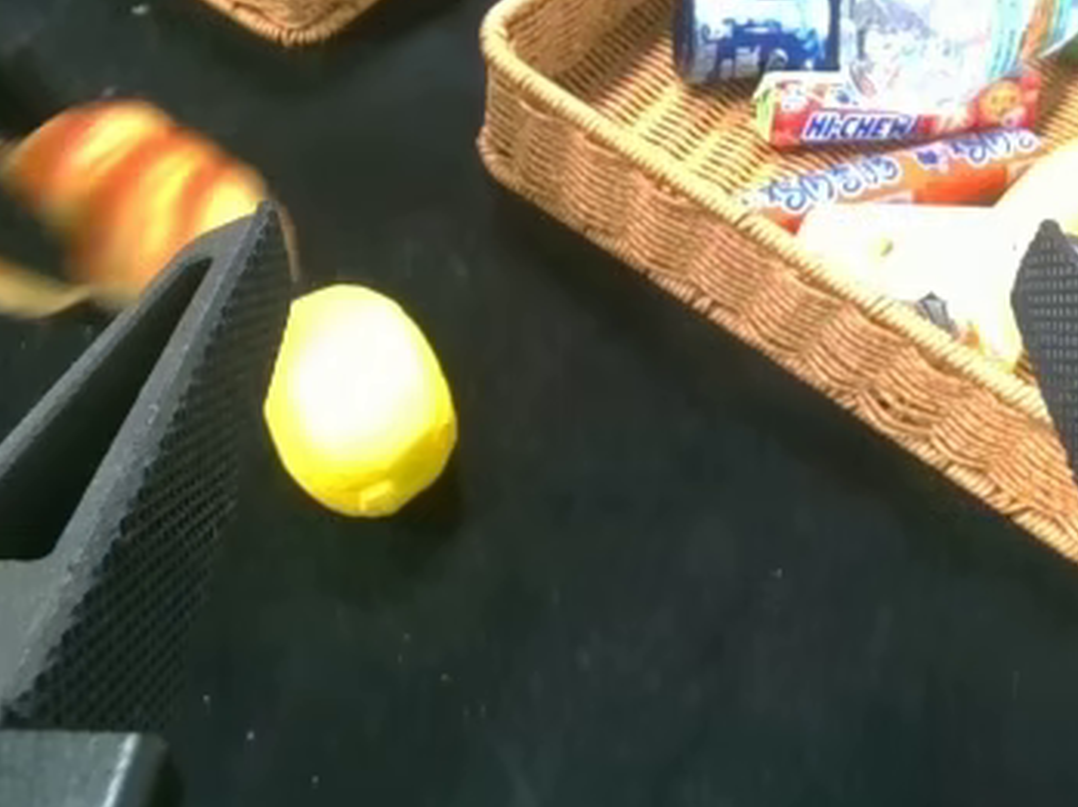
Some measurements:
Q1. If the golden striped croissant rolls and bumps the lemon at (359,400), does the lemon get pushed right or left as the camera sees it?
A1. Right

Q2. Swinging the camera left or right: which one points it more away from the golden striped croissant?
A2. Right

